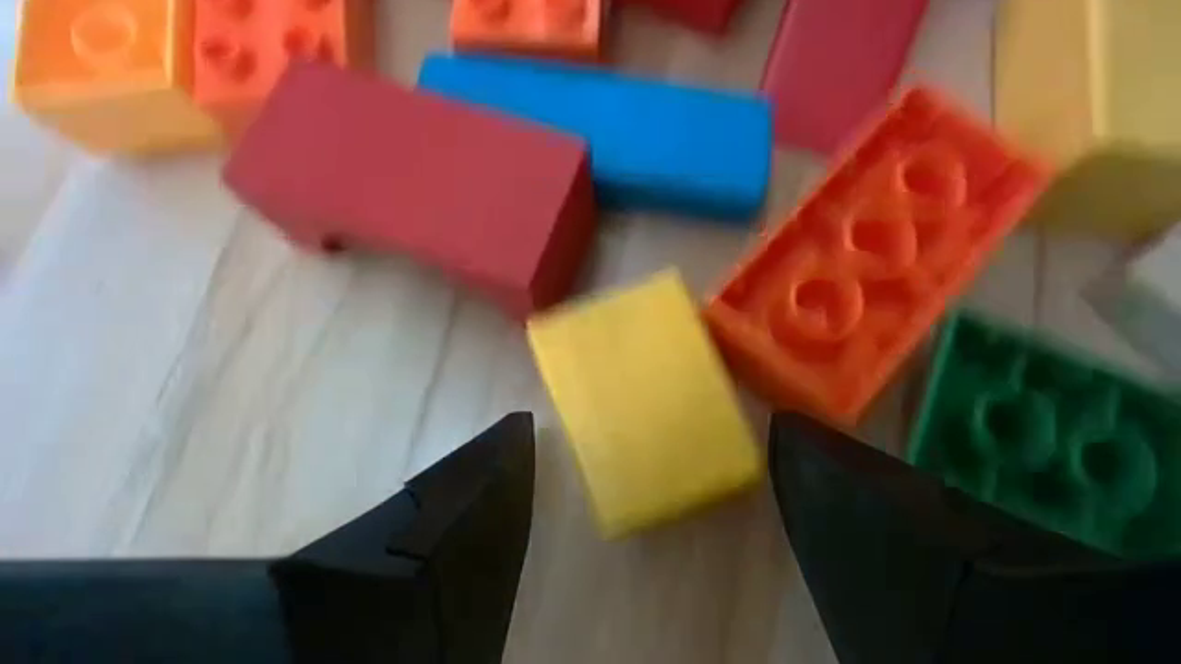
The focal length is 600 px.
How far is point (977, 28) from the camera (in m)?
0.146
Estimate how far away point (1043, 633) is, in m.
0.049
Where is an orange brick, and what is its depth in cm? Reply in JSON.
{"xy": [255, 34], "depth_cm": 12.3}
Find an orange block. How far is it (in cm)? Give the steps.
Position in the image: (831, 303)
Opposite edges: (759, 390), (977, 123)
Apparent size = sqrt((977 - 759)**2 + (390 - 123)**2) = 345 px
Physical size ~ 6.7 cm
Distance = focal length * physical size / apparent size = 600 * 6.7 / 345 = 11.7 cm
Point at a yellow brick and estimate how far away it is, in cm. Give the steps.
Position in the image: (633, 371)
Opposite edges: (605, 295), (686, 509)
Apparent size = sqrt((686 - 605)**2 + (509 - 295)**2) = 229 px
Physical size ~ 3.9 cm
Distance = focal length * physical size / apparent size = 600 * 3.9 / 229 = 10.2 cm
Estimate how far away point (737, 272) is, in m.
0.106
